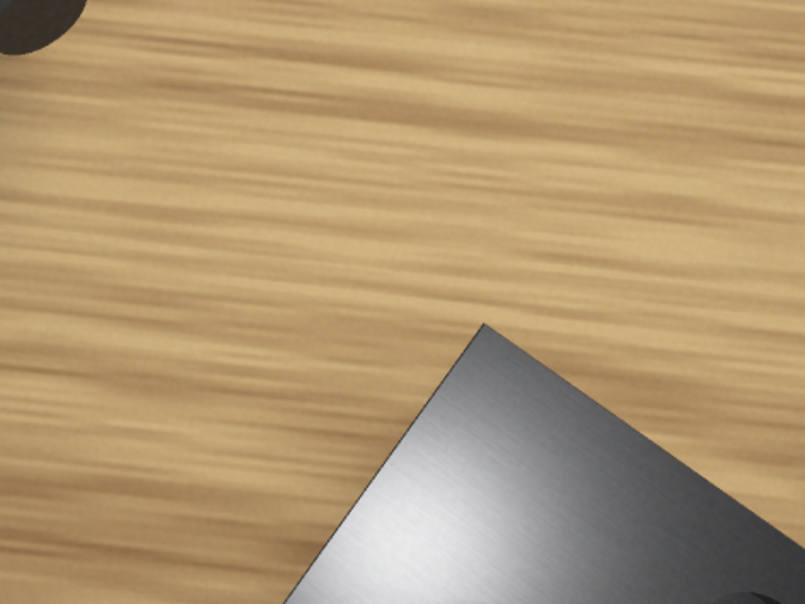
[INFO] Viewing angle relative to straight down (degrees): 11
